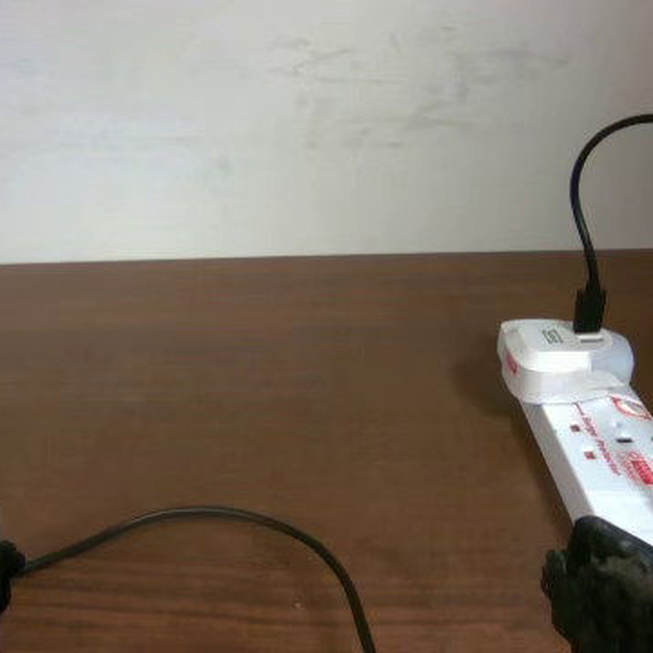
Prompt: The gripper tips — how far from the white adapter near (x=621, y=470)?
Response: The gap from the gripper tips to the white adapter near (x=621, y=470) is around 0.272 m.

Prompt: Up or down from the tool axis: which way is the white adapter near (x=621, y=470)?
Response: To aim directly at the white adapter near (x=621, y=470), the end effector must shift, in its own frame, down.

